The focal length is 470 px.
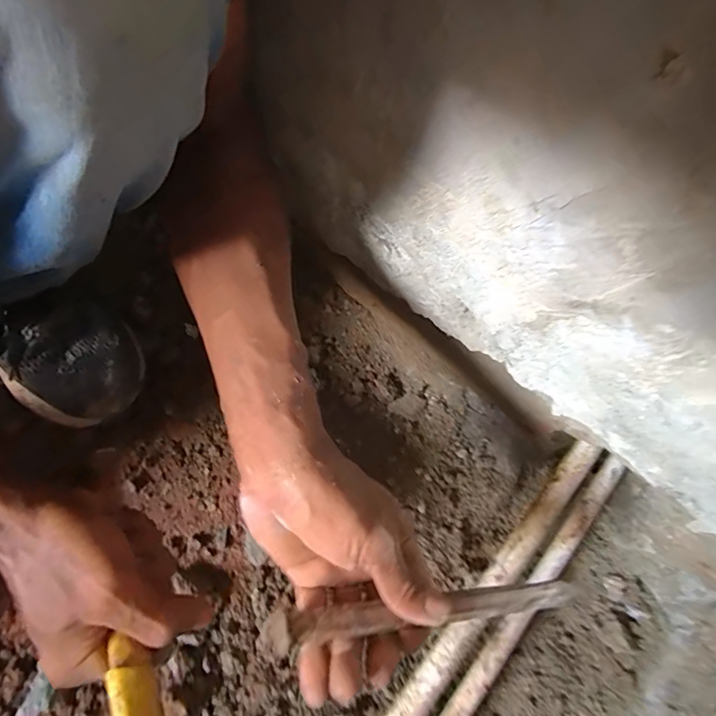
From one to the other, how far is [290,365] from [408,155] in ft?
0.50

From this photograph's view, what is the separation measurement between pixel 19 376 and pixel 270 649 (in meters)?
0.32

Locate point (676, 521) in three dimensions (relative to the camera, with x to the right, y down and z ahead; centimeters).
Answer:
(25.7, 13.2, 37.9)

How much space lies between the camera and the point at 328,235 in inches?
16.93

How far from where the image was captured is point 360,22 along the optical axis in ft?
0.83

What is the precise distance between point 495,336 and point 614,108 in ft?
0.61

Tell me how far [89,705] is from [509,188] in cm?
48.5

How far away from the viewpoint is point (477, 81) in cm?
23.1

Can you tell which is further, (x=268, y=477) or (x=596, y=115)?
(x=268, y=477)

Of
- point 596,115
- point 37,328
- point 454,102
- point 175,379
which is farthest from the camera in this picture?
point 175,379

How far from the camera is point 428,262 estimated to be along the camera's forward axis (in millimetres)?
360

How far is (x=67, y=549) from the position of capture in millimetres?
252

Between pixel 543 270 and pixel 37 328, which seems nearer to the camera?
pixel 543 270

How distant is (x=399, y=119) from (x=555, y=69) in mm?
103

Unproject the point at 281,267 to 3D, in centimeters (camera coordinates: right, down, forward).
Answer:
(-5.2, -6.1, 31.8)

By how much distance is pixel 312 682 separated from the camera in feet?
0.82

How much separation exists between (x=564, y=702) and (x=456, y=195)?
40.3 centimetres

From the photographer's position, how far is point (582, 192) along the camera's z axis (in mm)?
231

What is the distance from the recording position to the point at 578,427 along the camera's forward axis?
386mm

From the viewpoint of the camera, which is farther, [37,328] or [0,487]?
[37,328]

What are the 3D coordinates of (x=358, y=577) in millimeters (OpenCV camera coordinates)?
(0, 132, 284)

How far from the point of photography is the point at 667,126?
18.7cm

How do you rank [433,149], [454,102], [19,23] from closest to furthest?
[19,23], [454,102], [433,149]
